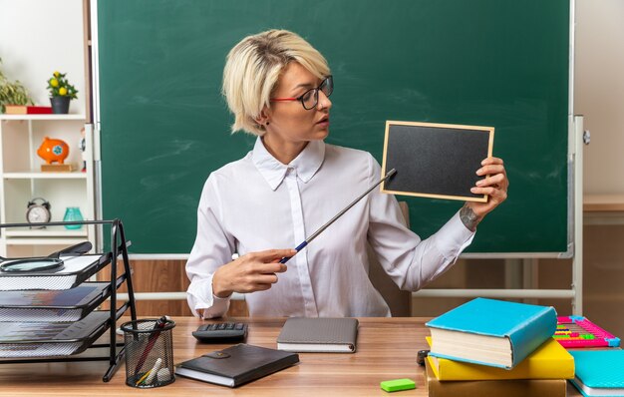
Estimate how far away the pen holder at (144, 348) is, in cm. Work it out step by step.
Endpoints: (147, 318), (147, 388)
True span ≈ 12.1 cm
Apparent span = 388 − 318 = 70 px
Focal length ≈ 710 px
Depth = focal length × true span ÷ apparent span = 710 × 12.1 ÷ 70 = 122.7 cm
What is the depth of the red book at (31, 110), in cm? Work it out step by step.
Endpoints: (5, 109), (52, 110)
True span ≈ 27.6 cm
Apparent span = √((52 − 5)² + (110 − 109)²) = 47 px
Depth = focal length × true span ÷ apparent span = 710 × 27.6 ÷ 47 = 416.9 cm
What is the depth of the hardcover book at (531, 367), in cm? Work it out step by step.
Endpoints: (426, 362), (573, 358)
True span ≈ 22.5 cm
Apparent span = √((573 − 426)² + (362 − 358)²) = 147 px
Depth = focal length × true span ÷ apparent span = 710 × 22.5 ÷ 147 = 108.7 cm
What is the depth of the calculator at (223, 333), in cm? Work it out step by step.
Endpoints: (191, 332), (247, 332)
True span ≈ 11.8 cm
Apparent span = 247 − 191 = 56 px
Depth = focal length × true span ÷ apparent span = 710 × 11.8 ÷ 56 = 149.6 cm
